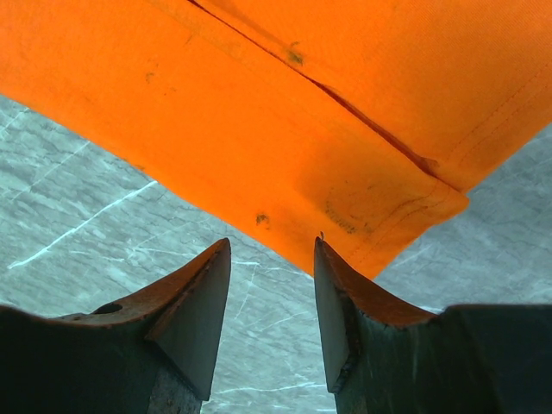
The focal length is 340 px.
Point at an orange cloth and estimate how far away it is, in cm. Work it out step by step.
Pixel: (348, 120)
Opposite edges: (88, 138), (530, 138)
Span in pixels = 530 - 88 = 442 px
True span ~ 22.9 cm
Distance = focal length * true span / span in pixels = 340 * 22.9 / 442 = 17.6 cm
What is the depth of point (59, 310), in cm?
31.3
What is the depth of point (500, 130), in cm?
15.4
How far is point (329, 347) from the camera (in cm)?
9.8
